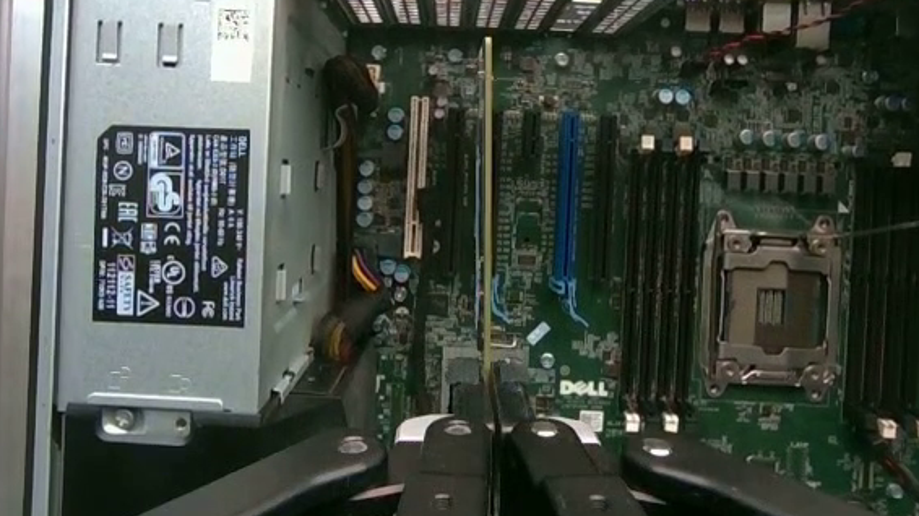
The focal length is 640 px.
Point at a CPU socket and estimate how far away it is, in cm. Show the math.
Pixel: (772, 286)
Edge pixels: (768, 385), (773, 234)
Apparent span = √((773 − 768)² + (385 − 234)²) = 151 px
Real span ≈ 8.2 cm
Distance = focal length × real span ÷ apparent span = 640 × 8.2 ÷ 151 = 34.8 cm
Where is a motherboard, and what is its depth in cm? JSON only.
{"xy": [710, 275], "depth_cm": 34.4}
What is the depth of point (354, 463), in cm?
9.0
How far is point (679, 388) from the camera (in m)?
0.34
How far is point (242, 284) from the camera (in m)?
0.21
